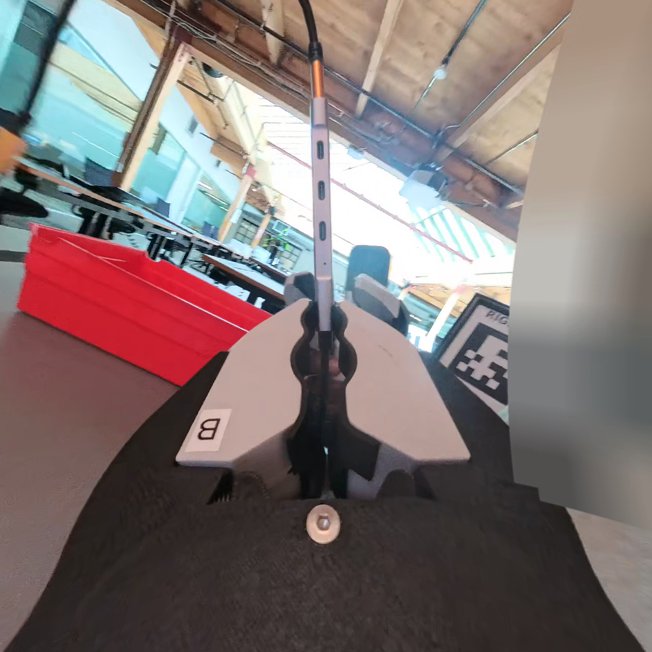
Prompt: From where this photo was taken, how far away is the surface at (11, 269)? (in centimetres)
Response: 44.1

Prompt: Please verify whether the lens is less than 4 centimeters from the surface at (387, 504). Write 1 for yes and 0 for no.
Response: 0

Prompt: Which of the surface at (141, 29) and the surface at (362, 272) is the camera farther from?
Response: surface at (141, 29)

Prompt: How do the surface at (142, 120) and the surface at (593, 640) compare, which is closer to the camera?
Response: surface at (593, 640)

